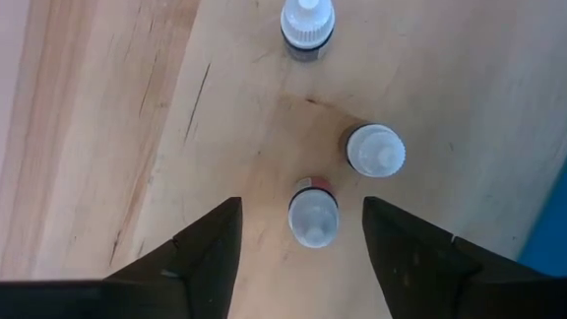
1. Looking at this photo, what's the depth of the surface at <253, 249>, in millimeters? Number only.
147
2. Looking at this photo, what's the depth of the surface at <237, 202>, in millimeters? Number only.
101
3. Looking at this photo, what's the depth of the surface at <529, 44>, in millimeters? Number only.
129
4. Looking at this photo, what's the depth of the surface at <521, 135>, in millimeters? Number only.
133
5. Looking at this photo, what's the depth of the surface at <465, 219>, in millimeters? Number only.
139
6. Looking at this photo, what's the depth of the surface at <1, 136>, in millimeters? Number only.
149
